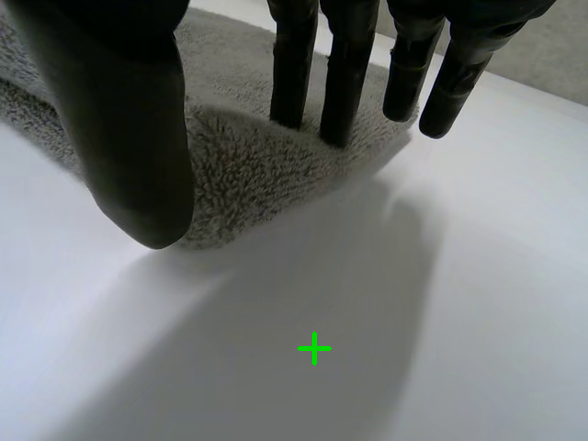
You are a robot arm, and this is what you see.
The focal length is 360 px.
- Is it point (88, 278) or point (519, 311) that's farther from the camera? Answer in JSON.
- {"estimate": "point (519, 311)"}
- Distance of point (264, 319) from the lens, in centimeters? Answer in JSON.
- {"estimate_cm": 21.0}
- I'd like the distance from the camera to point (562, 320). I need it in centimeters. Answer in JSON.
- {"estimate_cm": 24.7}
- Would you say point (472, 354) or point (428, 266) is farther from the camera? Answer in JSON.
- {"estimate": "point (428, 266)"}
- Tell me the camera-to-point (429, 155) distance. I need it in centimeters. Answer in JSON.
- {"estimate_cm": 35.2}
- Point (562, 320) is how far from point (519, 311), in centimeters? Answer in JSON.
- {"estimate_cm": 3.2}
